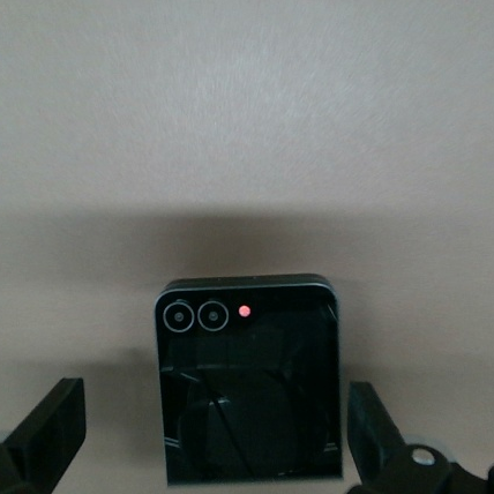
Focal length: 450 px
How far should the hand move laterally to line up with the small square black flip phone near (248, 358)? Right by 0.4 in
